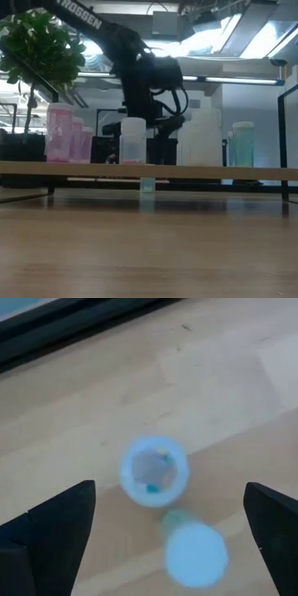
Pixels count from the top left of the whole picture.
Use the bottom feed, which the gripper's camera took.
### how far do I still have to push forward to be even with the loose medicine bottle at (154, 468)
1.0 centimetres

